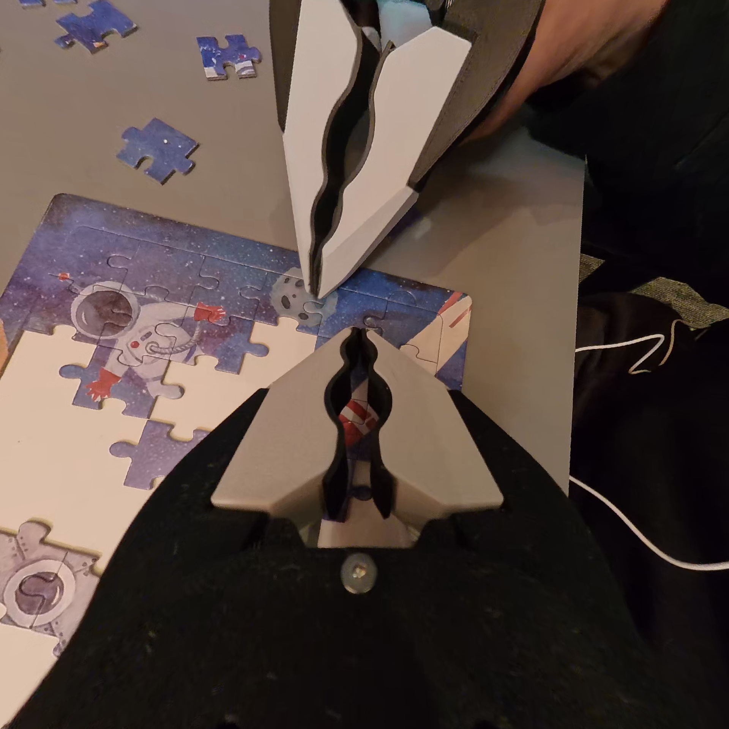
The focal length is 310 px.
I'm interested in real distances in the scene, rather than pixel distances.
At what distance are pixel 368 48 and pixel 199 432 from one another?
159 mm

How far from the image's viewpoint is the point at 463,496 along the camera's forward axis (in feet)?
0.22

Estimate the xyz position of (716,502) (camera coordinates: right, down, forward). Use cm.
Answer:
(16.9, 6.6, 14.7)

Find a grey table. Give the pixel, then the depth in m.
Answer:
(513,276), 0.176 m

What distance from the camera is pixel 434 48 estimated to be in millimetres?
94

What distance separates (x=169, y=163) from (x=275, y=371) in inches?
4.94

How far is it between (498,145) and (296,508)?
23.7 centimetres

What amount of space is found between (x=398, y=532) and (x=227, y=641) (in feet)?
0.35

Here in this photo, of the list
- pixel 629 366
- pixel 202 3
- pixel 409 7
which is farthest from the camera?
pixel 629 366

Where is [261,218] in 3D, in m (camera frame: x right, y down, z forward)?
(-0.055, -0.078, 0.162)

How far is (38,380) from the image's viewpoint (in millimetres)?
131

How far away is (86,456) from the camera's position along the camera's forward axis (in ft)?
0.42

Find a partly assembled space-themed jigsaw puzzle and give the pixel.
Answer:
(169, 276)

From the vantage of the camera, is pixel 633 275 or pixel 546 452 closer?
pixel 546 452

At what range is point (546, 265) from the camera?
181mm

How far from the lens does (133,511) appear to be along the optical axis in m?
0.12

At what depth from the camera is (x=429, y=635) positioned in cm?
4.3

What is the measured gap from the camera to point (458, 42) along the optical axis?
0.09 m

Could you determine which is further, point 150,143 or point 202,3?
point 202,3
